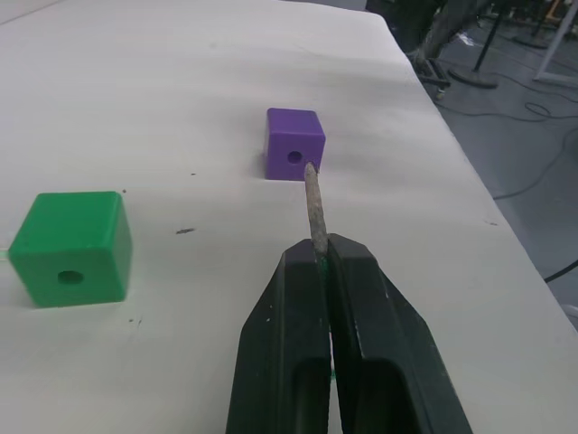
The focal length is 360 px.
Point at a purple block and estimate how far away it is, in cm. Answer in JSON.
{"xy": [295, 146], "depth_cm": 18.1}
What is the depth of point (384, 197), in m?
0.196
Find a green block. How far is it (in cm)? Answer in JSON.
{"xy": [69, 247], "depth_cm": 10.7}
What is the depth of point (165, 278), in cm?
13.6
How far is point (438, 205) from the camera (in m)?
0.197
